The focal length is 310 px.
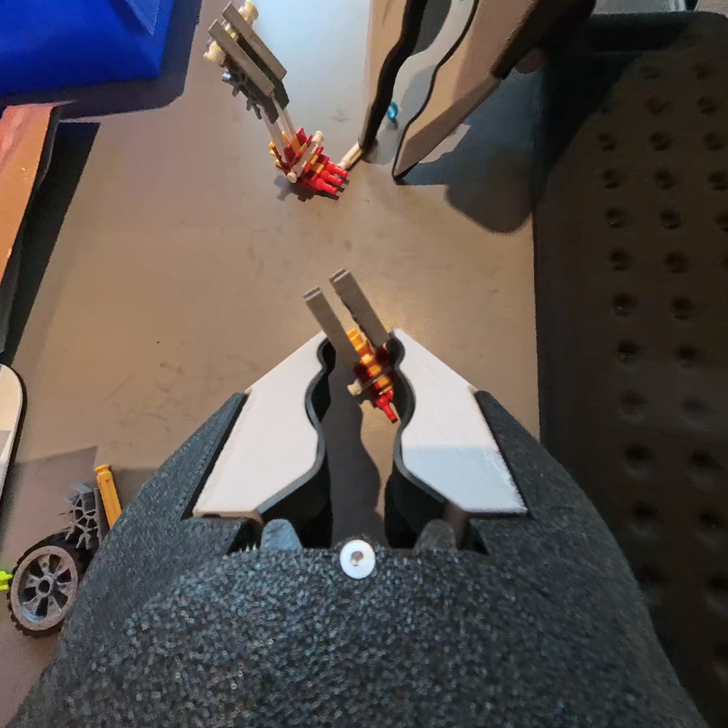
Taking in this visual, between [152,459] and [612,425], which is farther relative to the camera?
[152,459]

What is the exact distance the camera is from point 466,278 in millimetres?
168

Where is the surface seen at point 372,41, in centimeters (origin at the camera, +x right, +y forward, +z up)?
(0.4, 14.7, 15.5)

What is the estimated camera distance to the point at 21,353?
0.194m

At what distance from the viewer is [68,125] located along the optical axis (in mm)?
229

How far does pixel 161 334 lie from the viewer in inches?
7.27

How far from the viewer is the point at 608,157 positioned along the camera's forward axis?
0.150 meters

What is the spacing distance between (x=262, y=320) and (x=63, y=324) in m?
0.133

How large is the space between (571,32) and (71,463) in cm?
33.9

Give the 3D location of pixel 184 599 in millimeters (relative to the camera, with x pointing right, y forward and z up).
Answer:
(-27, 46, -36)

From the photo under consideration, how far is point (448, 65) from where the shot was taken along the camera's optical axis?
13.7 centimetres

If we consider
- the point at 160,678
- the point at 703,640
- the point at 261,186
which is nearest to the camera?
the point at 160,678

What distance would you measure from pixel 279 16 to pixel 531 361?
0.990 ft

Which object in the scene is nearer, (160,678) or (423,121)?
(160,678)

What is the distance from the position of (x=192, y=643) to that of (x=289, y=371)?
0.234ft

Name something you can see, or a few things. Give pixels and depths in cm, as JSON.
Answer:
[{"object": "small assembly", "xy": [364, 309], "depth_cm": 11.7}]

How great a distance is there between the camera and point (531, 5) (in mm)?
114

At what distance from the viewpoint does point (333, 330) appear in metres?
0.115
